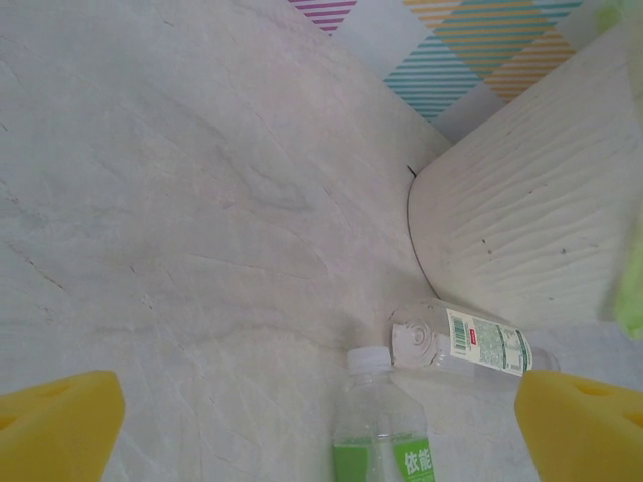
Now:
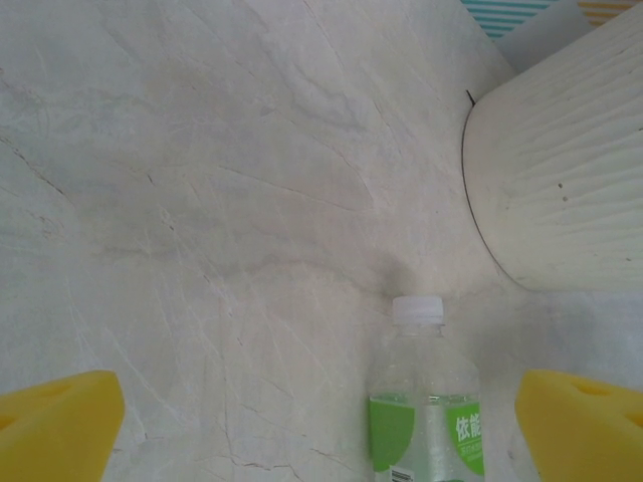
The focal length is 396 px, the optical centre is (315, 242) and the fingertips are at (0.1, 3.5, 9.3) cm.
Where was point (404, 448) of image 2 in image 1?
out of view
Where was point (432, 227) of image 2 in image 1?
[383, 286]
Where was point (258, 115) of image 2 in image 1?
[221, 209]
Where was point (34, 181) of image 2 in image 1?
[40, 280]
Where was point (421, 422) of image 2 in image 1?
[372, 459]
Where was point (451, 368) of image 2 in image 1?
[397, 408]
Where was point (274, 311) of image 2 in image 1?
[241, 371]
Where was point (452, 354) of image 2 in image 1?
[399, 396]
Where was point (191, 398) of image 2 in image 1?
[169, 452]
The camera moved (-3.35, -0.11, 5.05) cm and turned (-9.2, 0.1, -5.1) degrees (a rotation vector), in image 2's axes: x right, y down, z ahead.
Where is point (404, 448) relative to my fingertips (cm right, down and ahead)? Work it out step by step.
In image 1: out of view, so can't triangulate
Depth ≈ 22.0 cm
Right of the camera ≈ 5.0 cm
Down from the camera ≈ 11.6 cm
From the fingertips = (right, down, depth) - fingertips = (5.0, 11.6, 22.0) - (0.1, 3.5, 9.3) = (4.9, 8.1, 12.7) cm
Between the fingers? no
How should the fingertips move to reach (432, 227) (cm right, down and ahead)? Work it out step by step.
In image 1: (383, 286)
Lens distortion: small
Corrected for the turn = (383, 286) rotated by (9.2, -0.1, 5.1) degrees = (381, 228)
Disparity in x = 381 - 432 = -51 px
Pixels from centre = 381 - 315 = 66 px
Depth = (focal length * move right - pixels from centre * move ahead) / disparity = (396 * (-3.35) - 66 * 5.05) / (-51) = (-1326.6 - 333.3) / (-51) = -1659.9 / (-51) = 32.5 cm
Right of the camera = (x - centre x) * depth / focal length = (432 - 315) * 32.5 / 396 = 9.6 cm
Down from the camera = (y - centre y) * depth / focal length = (227 - 242) * 32.5 / 396 = -1.2 cm
From the fingertips = (right, down, depth) - fingertips = (9.6, -1.2, 32.5) - (0.1, 3.5, 9.3) = (9.5, -4.7, 23.2) cm
Between the fingers? no
